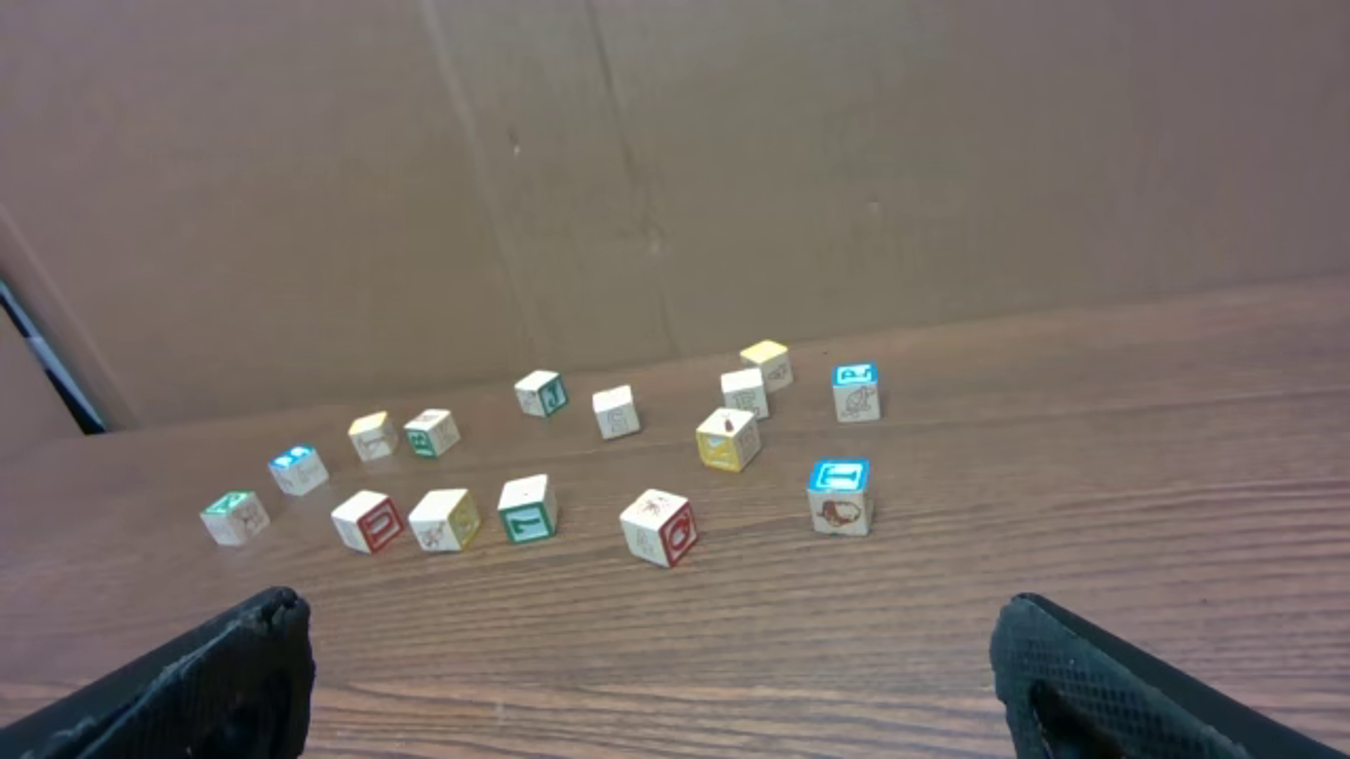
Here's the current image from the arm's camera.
Reading the scene right to left like a line of text, which comes first, the blue-faced cube at (836,488) or the blue-lettered cube at (528,507)? -> the blue-faced cube
Would pushing the blue-lettered cube at (528,507) to the left, as seen from the camera, move it toward the blue-faced cube at (836,488)? -> no
